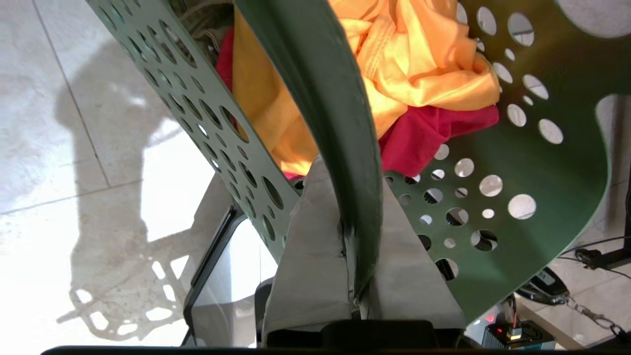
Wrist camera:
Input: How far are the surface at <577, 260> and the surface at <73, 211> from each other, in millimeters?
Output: about 1191 mm
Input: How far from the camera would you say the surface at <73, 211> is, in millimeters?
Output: about 610 mm
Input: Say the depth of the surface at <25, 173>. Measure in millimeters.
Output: about 571 mm
